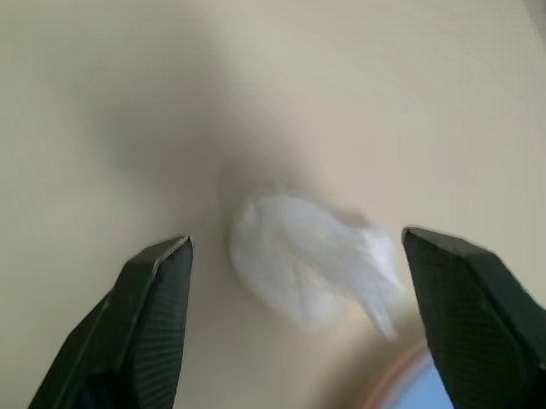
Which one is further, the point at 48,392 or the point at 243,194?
the point at 243,194

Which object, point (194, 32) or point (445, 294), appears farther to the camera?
point (194, 32)

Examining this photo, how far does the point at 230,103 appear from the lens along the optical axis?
0.566 feet

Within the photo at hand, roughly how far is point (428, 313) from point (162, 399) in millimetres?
59

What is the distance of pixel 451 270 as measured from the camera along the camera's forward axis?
0.077 m

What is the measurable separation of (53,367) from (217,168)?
0.358 feet

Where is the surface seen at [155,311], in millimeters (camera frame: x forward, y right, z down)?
(68, -21, 19)

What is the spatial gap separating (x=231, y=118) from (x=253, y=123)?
0.036ft

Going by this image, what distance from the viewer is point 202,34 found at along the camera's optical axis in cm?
17.3

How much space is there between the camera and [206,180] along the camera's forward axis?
15.5 centimetres

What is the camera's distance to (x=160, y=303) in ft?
0.232

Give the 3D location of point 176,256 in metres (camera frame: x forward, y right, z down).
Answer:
(0.085, -0.021, 0.011)

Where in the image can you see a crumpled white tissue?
(308, 258)

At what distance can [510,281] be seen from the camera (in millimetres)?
69

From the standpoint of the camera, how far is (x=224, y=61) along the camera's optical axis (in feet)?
0.580

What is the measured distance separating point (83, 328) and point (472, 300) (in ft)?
0.215

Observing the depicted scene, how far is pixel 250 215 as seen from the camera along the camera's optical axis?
16.0 cm
